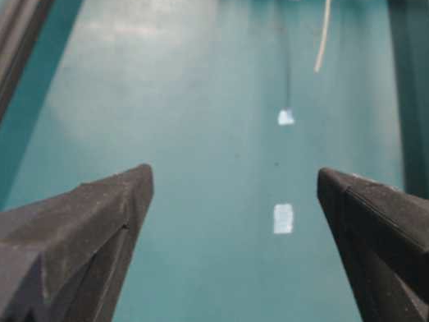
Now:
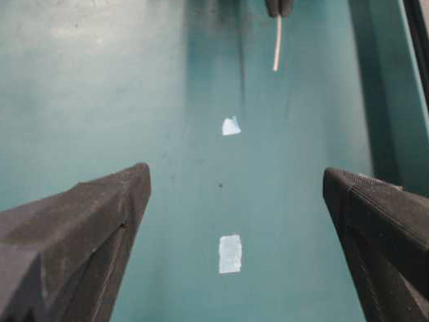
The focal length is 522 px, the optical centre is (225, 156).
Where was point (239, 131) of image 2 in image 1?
[292, 121]
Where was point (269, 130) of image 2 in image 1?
[317, 122]
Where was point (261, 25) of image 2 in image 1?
[313, 35]
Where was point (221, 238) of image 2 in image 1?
[276, 206]
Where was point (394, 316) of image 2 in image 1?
on the gripper
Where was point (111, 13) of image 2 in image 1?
[186, 18]
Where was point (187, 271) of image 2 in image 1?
[247, 229]
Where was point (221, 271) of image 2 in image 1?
[275, 231]
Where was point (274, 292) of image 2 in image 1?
[316, 250]
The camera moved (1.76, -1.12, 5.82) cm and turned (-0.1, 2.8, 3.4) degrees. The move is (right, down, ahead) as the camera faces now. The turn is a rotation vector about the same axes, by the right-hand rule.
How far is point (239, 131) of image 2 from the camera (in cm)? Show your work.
Match in image 1: (292, 121)
Lens distortion: small
With the camera's turn undone = (292, 121) rotated by (0.1, -2.8, -3.4) degrees = (264, 117)
Disparity in x = 264 - 239 = 25 px
Pixels from centre = 264 - 225 = 39 px
Depth = (focal length * move right - pixels from centre * move ahead) / disparity = (522 * 1.76 - 39 * 5.82) / 25 = (918.72 - 226.98) / 25 = 691.74 / 25 = 27.7 cm
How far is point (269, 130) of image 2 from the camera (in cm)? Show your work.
Match in image 1: (317, 122)
Lens distortion: small
With the camera's turn undone = (317, 122) rotated by (0.1, -2.8, -3.4) degrees = (289, 117)
Disparity in x = 289 - 269 = 20 px
Pixels from centre = 289 - 225 = 64 px
Depth = (focal length * move right - pixels from centre * move ahead) / disparity = (522 * 1.76 - 64 * 5.82) / 20 = (918.72 - 372.48) / 20 = 546.24 / 20 = 27.3 cm
